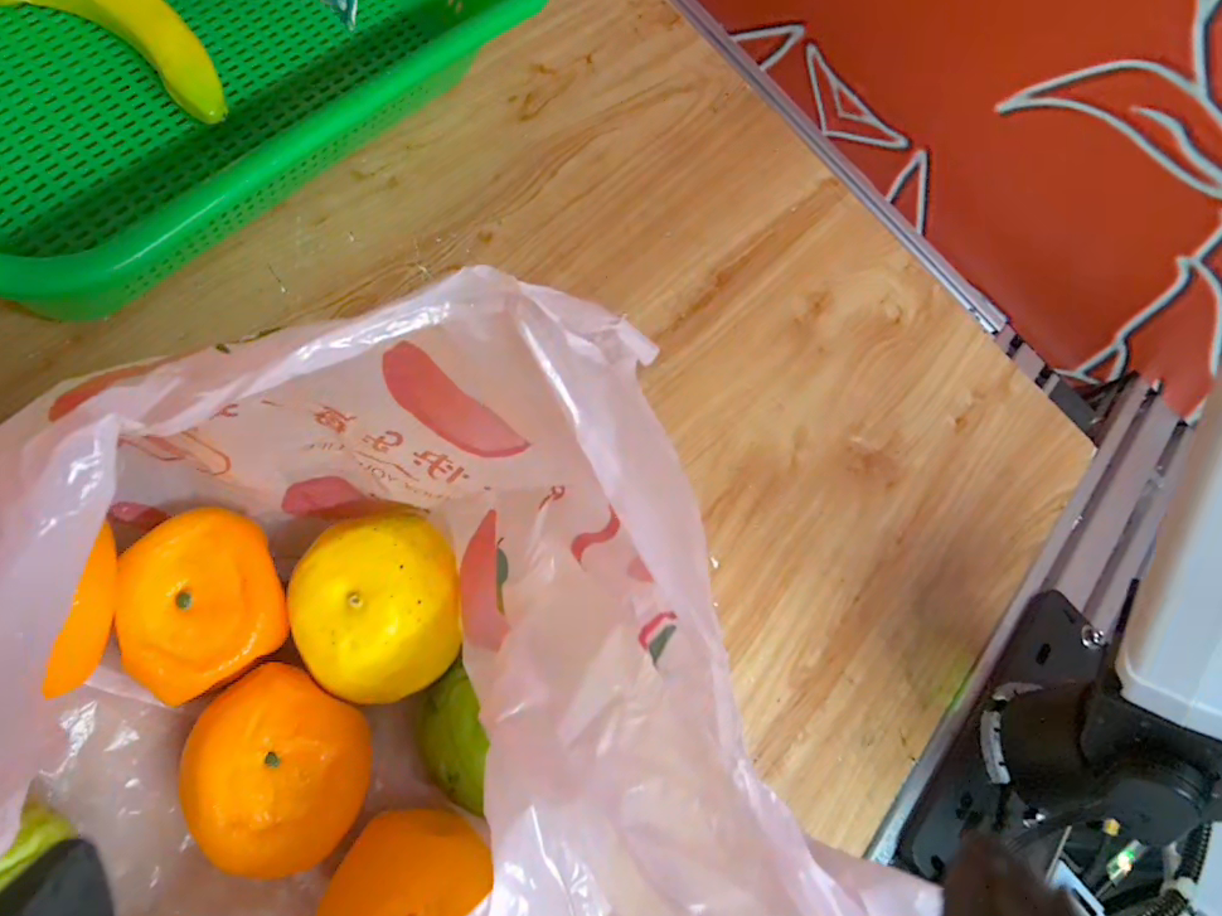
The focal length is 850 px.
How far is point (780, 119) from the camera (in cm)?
63.5
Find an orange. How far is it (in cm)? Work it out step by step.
Position in the image: (279, 754)
Edges: (194, 724), (348, 830)
Size in pixels = sqrt((348 - 194)^2 + (830 - 724)^2) = 187 px
True size ≈ 7.2 cm
Distance from the camera = focal length * true size / size in pixels = 850 * 7.2 / 187 = 32.7 cm
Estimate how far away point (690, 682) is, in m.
0.220
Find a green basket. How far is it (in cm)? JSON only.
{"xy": [1, 139], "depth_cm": 44.2}
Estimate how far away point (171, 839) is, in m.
0.351
